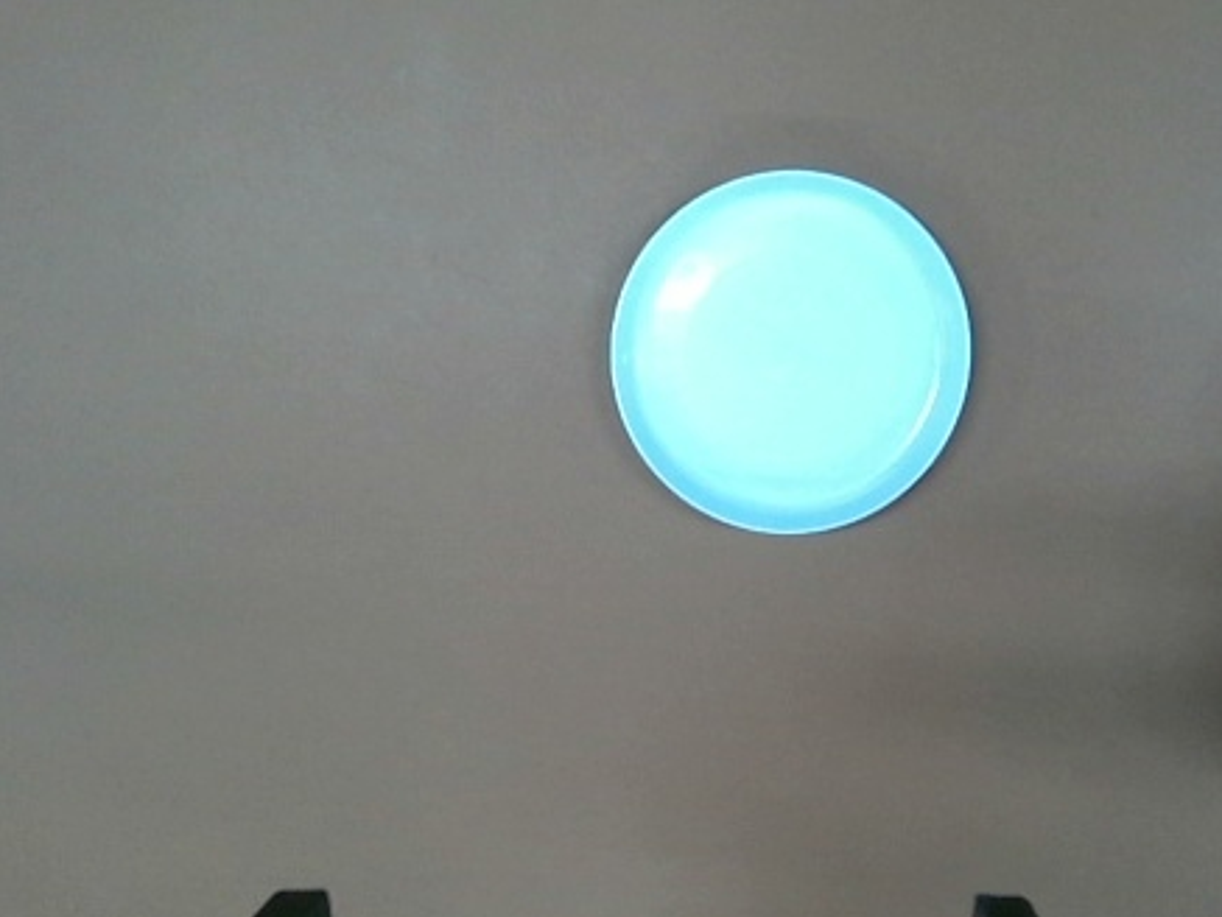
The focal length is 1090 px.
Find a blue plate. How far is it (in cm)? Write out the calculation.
Position in the image: (787, 331)
Endpoints: (789, 171), (789, 532)
Apparent size = 532 - 171 = 361 px
True size ≈ 18.5 cm
Depth = focal length × true size / apparent size = 1090 × 18.5 / 361 = 55.9 cm
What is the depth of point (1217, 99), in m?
0.539
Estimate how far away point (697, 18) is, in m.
0.551
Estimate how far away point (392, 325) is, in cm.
58.9
